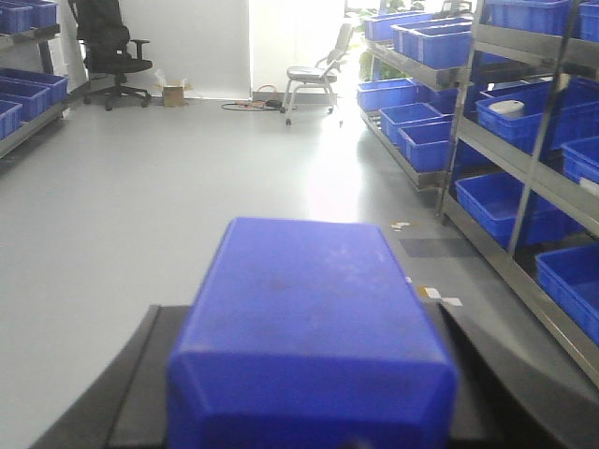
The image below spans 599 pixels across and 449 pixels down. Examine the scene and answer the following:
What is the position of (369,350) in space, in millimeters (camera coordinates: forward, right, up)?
(71, 11, -22)

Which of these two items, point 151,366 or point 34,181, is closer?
point 151,366

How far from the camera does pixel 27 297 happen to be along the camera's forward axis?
1.758m

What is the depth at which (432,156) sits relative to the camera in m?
2.415

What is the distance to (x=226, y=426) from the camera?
64 millimetres

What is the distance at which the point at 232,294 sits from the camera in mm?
84

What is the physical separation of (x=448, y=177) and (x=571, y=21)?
0.931m

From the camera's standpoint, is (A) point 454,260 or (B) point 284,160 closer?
(A) point 454,260

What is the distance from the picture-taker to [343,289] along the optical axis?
0.287ft

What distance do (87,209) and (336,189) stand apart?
134.7 centimetres

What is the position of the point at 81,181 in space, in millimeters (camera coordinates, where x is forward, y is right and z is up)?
(2721, -1267, 161)

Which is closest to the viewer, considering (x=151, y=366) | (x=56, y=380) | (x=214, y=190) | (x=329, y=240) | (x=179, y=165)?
(x=151, y=366)

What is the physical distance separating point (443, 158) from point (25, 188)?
7.620 feet

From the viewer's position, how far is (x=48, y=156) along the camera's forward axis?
310.6 centimetres

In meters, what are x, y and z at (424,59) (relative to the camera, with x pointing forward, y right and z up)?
(2.311, 0.622, 0.746)

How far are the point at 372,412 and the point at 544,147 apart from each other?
5.538ft

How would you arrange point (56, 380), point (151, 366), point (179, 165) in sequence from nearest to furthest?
point (151, 366)
point (56, 380)
point (179, 165)

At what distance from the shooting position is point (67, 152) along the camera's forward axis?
3.131m

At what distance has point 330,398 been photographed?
0.217 feet

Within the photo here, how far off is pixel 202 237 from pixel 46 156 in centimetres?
164.2

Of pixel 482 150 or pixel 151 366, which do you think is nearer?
pixel 151 366

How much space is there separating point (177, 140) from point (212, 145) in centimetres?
26.9

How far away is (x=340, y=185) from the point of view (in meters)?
2.758
